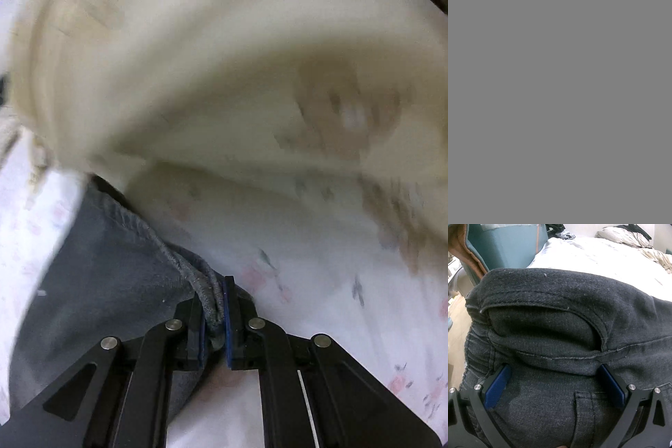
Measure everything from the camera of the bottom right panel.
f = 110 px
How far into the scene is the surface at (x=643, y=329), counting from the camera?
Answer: 9.4 centimeters
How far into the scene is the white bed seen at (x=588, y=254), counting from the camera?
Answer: 30.4 centimeters
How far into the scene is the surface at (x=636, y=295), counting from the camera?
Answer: 8.0 centimeters
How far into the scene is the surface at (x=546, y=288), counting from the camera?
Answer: 6.6 centimeters
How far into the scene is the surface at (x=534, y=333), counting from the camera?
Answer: 8.1 centimeters
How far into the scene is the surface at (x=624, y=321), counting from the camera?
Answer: 8.2 centimeters
